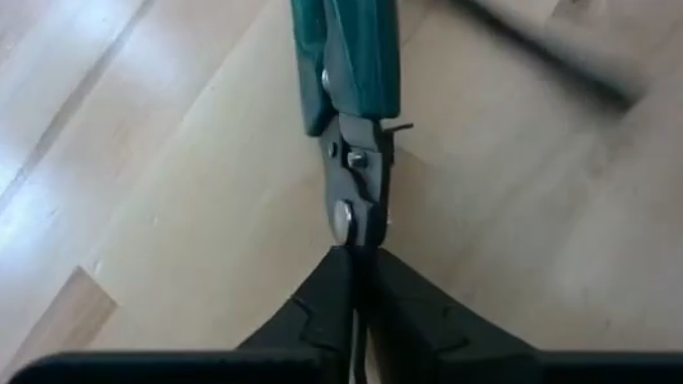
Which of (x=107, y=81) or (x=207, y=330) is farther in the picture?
(x=107, y=81)

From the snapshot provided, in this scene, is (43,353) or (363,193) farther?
(43,353)

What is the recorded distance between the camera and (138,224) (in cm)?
13.8

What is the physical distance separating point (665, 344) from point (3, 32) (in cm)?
25.6

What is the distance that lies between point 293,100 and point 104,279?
88 millimetres

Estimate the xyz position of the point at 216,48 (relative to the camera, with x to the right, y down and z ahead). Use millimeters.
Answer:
(-45, -52, 147)

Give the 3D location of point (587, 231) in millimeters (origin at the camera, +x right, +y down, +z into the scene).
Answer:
(65, 11, 113)

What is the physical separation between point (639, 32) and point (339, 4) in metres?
0.091

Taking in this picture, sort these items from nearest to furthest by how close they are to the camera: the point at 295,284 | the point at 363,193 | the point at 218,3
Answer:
the point at 363,193 → the point at 295,284 → the point at 218,3

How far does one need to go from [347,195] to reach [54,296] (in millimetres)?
112

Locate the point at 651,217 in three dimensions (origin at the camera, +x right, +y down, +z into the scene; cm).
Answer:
(8.1, 0.7, 11.1)

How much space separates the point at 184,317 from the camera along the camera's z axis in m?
0.128

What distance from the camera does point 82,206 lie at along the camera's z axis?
0.471ft

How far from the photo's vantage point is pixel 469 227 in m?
0.119

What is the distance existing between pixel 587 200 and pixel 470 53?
0.054 m

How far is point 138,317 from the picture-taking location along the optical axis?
131 mm

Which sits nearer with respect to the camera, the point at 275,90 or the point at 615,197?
the point at 615,197

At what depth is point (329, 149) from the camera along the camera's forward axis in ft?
0.360

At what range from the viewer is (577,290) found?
0.362ft

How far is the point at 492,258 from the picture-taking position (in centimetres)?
11.6

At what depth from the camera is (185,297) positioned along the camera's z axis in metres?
0.129

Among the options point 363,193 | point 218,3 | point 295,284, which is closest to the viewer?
point 363,193

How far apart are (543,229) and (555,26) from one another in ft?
0.202
